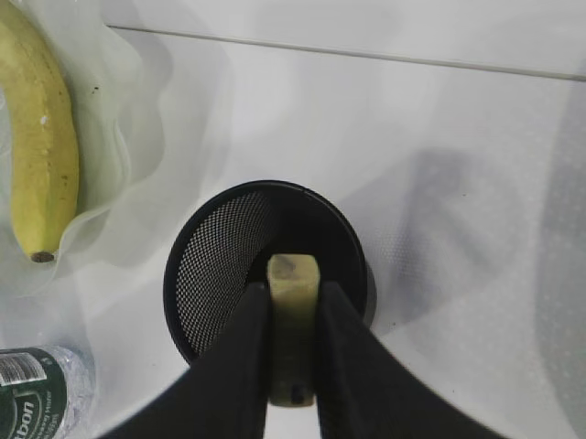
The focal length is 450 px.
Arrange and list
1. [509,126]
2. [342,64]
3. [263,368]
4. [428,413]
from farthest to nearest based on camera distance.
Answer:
[342,64] > [509,126] > [263,368] > [428,413]

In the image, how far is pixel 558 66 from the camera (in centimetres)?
26.9

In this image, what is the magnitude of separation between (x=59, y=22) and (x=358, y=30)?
212mm

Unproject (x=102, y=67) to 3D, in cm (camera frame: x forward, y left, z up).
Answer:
(33.2, 14.1, 9.9)

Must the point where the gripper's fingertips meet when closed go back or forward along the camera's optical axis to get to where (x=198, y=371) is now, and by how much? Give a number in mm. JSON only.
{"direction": "back", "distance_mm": 43}

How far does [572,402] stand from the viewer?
0.227 metres

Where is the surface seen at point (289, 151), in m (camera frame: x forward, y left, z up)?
(0.299, 0.003, 0.034)

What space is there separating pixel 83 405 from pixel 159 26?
27.2 centimetres

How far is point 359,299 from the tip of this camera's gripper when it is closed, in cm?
5.4

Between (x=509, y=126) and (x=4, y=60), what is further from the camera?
(x=4, y=60)

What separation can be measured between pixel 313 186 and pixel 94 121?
179 millimetres

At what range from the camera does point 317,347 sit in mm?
104

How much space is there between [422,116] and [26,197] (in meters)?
0.256

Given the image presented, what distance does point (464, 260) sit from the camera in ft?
0.839

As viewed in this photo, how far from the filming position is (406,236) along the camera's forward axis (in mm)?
267

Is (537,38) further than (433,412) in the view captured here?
Yes

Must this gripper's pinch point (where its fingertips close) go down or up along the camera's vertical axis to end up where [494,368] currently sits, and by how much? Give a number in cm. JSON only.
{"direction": "down", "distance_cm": 6.2}

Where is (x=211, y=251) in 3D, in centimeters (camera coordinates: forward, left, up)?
(21.7, 4.0, -2.4)

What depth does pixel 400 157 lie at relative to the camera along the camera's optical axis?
280 millimetres

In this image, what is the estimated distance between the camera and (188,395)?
70 mm

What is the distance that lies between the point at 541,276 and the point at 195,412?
23.2cm

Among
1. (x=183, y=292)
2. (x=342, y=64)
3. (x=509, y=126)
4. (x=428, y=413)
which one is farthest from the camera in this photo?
(x=342, y=64)

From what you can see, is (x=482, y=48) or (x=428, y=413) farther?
(x=482, y=48)

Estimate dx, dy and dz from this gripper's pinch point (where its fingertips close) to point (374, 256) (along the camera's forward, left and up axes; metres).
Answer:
(0.147, -0.049, -0.007)

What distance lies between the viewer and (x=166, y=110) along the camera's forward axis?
33.1cm

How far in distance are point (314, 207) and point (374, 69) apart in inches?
5.73

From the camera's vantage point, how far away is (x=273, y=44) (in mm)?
322
